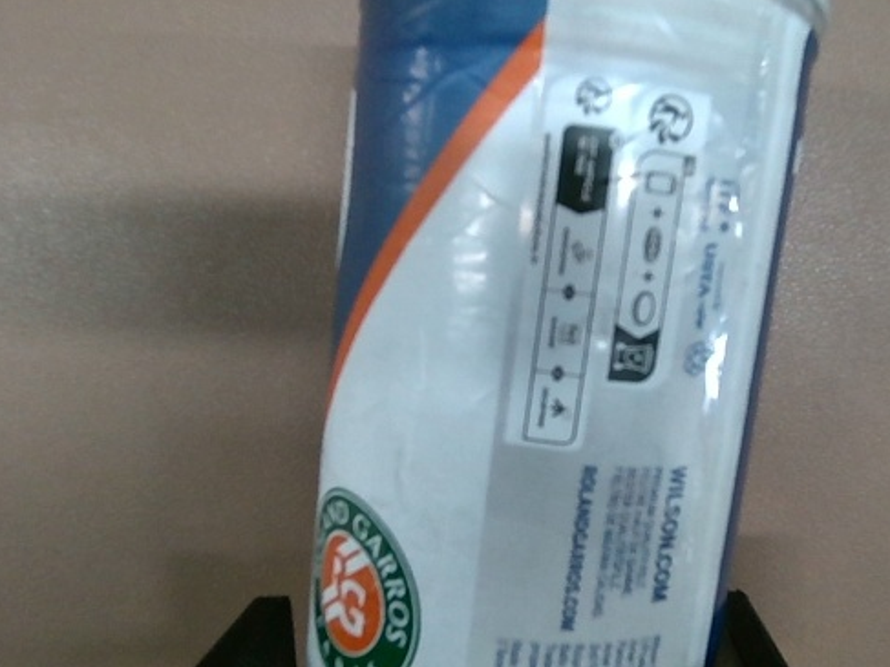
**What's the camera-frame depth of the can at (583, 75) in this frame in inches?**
Around 3.5 inches

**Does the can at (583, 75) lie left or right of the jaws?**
Right

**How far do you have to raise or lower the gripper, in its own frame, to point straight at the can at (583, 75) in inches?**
Up 4.0 inches

